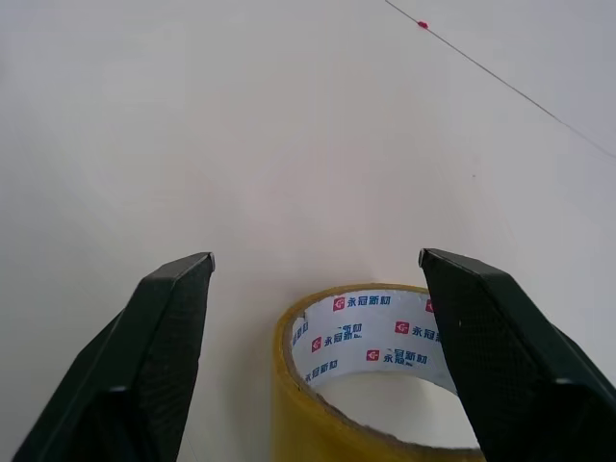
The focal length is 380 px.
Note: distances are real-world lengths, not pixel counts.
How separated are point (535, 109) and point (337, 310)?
22.7cm

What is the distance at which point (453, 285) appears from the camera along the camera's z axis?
0.08 meters

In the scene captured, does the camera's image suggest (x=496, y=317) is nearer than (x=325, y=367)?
Yes

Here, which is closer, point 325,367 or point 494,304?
point 494,304

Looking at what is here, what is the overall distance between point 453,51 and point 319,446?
0.26 m

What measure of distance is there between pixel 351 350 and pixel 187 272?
0.08m

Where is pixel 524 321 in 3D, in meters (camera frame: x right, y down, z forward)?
(0.037, 0.015, 0.062)

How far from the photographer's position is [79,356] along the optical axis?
6.1cm

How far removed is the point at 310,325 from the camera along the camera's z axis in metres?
0.12

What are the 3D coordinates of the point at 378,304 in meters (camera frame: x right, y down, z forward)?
(0.026, 0.025, 0.130)

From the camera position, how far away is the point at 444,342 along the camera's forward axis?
8.7 centimetres

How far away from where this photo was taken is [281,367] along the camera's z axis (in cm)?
9.7

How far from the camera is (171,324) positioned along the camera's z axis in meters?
0.07

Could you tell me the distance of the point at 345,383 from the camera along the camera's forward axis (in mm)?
146

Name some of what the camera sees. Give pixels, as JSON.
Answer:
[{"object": "yellow tape roll", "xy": [371, 384]}]

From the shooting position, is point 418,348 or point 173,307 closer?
point 173,307

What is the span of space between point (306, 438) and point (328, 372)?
5.0 cm

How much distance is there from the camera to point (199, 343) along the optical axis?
86 mm
